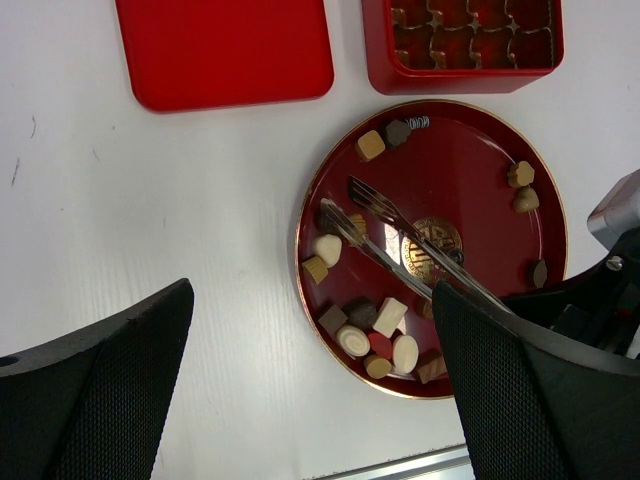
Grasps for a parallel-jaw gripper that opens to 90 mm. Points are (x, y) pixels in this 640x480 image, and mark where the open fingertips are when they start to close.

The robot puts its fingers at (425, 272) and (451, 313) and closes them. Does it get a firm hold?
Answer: No

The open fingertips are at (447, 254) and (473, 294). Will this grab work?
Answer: Yes

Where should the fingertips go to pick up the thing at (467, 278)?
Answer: [[426, 234], [470, 293]]

